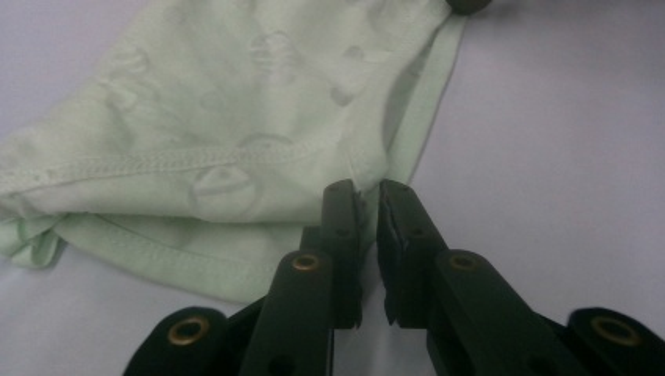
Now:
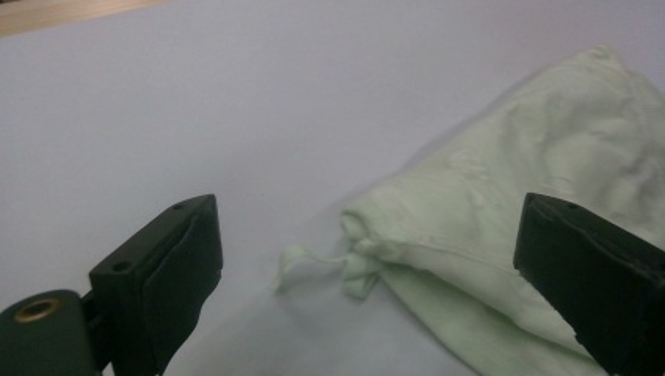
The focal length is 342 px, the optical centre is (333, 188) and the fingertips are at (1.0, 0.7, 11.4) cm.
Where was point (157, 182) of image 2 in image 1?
out of view
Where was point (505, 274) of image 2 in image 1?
[174, 174]
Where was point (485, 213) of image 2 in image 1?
[136, 114]
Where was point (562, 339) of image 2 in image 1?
[261, 214]
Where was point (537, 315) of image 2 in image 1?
[223, 201]
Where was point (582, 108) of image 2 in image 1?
out of view
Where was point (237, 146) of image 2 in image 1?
out of view
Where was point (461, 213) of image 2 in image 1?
[95, 126]
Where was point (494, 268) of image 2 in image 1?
[154, 174]
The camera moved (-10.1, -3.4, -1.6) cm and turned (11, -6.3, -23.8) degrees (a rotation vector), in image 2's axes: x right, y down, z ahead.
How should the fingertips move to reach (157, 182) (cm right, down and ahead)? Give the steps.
In image 1: out of view, so can't triangulate
Depth by eye: about 16.0 cm
Right of the camera = (x - centre x) * depth / focal length = (157 - 333) * 16.0 / 342 = -8.2 cm
Down from the camera = (y - centre y) * depth / focal length = (182 - 188) * 16.0 / 342 = -0.3 cm
From the fingertips = (right, down, depth) - fingertips = (-8.2, -0.3, 16.0) - (1.0, 0.7, 11.4) = (-9.2, -1.0, 4.6) cm
Between the fingers? no
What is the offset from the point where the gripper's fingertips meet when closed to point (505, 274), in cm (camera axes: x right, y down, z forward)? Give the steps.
In image 1: (174, 174)
Lens distortion: small
Corrected for the turn = (174, 174) rotated by (-11, 6.3, 23.8) degrees = (223, 185)
Disparity in x = 223 - 505 = -282 px
Pixels from centre = 223 - 333 = -110 px
Depth = (focal length * move right - pixels from centre * move ahead) / disparity = (342 * (-10.1) - (-110) * (-1.6)) / (-282) = (-3454.2 - 176) / (-282) = -3630.2 / (-282) = 12.9 cm
Right of the camera = (x - centre x) * depth / focal length = (505 - 333) * 12.9 / 342 = 6.5 cm
Down from the camera = (y - centre y) * depth / focal length = (274 - 188) * 12.9 / 342 = 3.2 cm
From the fingertips = (right, down, depth) - fingertips = (6.5, 3.2, 12.9) - (1.0, 0.7, 11.4) = (5.5, 2.5, 1.5) cm
Between the fingers? no
